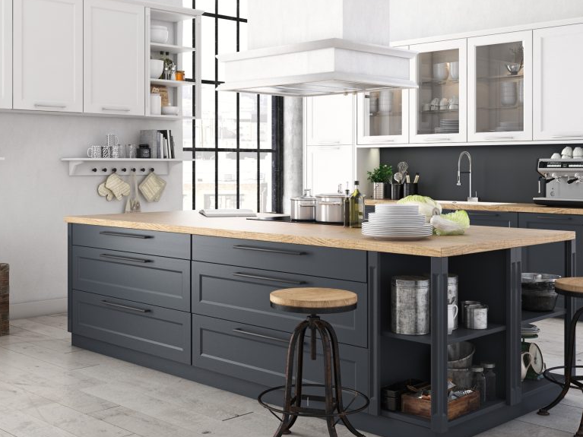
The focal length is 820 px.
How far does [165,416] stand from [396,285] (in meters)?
1.23

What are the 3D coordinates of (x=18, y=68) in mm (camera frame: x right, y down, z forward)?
(-1923, -1059, 5581)

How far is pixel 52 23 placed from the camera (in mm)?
5780

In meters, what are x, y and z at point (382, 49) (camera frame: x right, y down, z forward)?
(0.47, -0.87, 4.19)

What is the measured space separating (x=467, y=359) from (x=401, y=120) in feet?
13.5

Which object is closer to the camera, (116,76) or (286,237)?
(286,237)

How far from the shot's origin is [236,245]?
4071mm

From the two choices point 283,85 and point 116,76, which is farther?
point 116,76

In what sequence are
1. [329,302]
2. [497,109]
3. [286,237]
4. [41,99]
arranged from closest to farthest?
[329,302], [286,237], [41,99], [497,109]

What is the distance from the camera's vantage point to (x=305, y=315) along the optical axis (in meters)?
3.55

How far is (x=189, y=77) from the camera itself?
7090 millimetres

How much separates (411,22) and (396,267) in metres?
5.01

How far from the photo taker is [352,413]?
3456 mm

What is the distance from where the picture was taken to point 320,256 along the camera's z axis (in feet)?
12.1

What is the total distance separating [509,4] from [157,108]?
3293mm

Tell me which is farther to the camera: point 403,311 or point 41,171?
point 41,171

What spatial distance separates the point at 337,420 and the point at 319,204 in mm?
1204

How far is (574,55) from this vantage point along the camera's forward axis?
6.39 m

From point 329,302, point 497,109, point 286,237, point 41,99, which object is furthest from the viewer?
point 497,109

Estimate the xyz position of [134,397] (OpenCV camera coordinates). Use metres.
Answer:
(-0.78, 0.88, 4.05)

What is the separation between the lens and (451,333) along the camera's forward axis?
11.4ft

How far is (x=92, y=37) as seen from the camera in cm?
603

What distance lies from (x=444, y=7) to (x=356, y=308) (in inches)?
198
